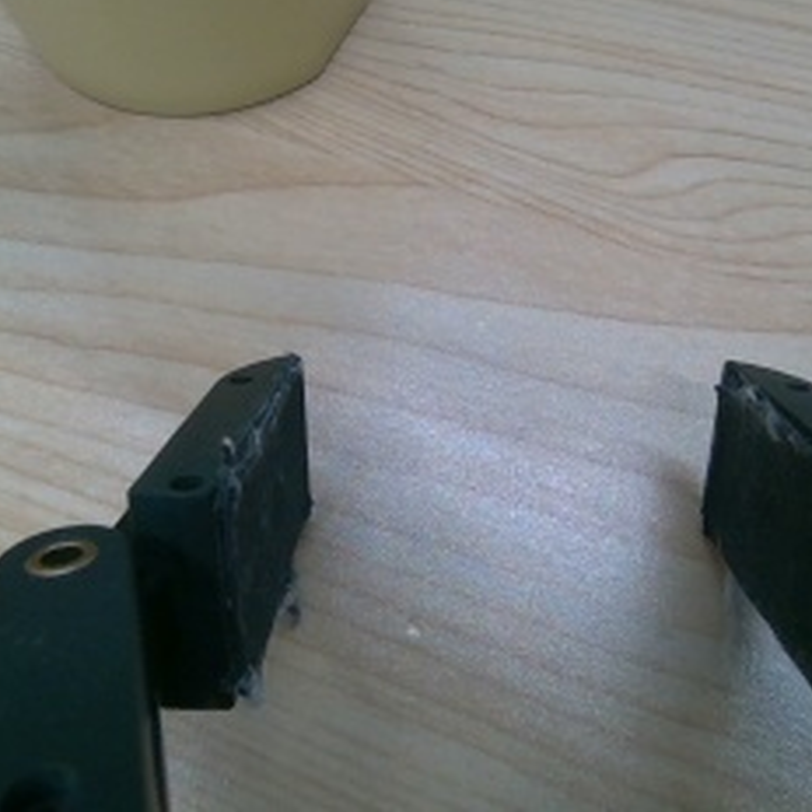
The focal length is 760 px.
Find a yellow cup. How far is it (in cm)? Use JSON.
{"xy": [173, 43], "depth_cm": 13.0}
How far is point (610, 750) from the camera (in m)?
0.09
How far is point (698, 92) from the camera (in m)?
0.15
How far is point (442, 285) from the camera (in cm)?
12.7
